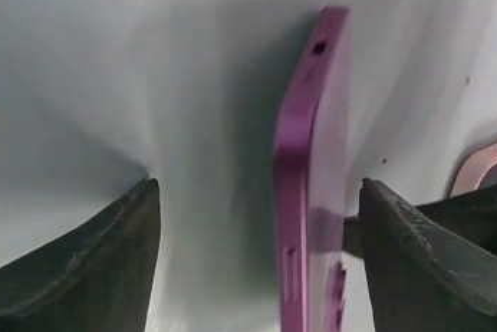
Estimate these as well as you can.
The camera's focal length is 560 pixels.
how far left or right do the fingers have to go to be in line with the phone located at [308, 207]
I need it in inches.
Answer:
right by 0.5
